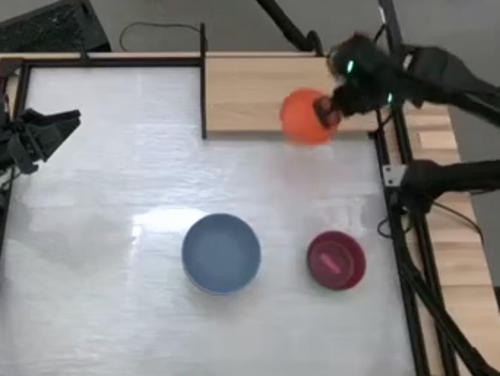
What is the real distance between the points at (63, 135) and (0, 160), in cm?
10.0
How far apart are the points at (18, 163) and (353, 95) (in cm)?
55.8
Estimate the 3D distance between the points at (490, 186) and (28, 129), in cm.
75.9
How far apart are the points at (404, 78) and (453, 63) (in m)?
0.07
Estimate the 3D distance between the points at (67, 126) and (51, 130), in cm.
2.4
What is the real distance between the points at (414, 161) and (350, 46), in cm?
34.4
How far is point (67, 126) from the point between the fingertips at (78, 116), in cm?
3.7
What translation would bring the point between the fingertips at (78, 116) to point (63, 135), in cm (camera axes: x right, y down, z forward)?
-1.4, 2.9, -3.4
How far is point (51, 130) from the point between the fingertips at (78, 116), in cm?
5.5
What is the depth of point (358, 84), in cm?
79.2
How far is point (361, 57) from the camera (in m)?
0.72
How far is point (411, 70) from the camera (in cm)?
67.3
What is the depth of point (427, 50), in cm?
68.1
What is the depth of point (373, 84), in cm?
76.0
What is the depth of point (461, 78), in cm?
66.4
